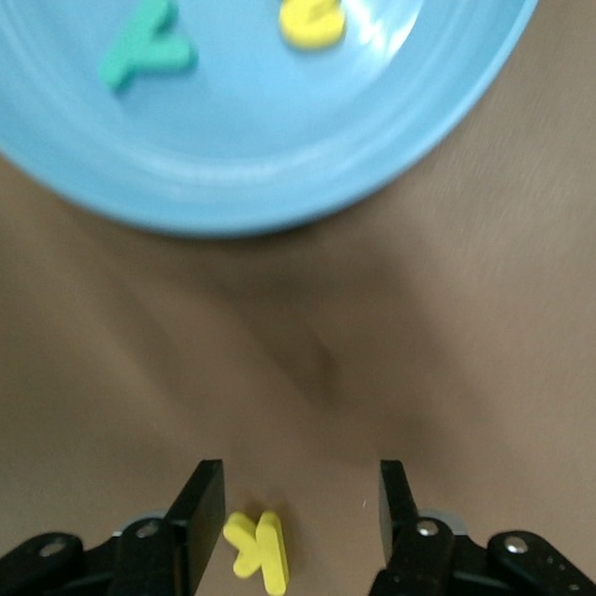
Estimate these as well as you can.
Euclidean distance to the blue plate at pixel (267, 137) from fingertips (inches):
5
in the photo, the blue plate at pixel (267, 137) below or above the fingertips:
above
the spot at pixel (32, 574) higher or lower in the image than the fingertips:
lower
